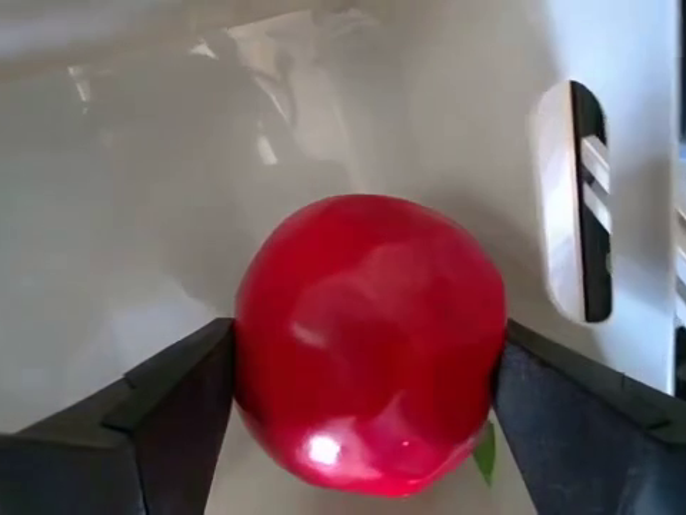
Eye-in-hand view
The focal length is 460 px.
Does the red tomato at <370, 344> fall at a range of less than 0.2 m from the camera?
yep
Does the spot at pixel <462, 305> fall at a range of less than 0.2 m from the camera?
yep
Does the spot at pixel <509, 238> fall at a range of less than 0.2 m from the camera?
yep
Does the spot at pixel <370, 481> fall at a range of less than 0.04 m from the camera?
nope
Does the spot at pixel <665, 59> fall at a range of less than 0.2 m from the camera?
yep
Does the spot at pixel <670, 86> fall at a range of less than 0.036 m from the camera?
nope
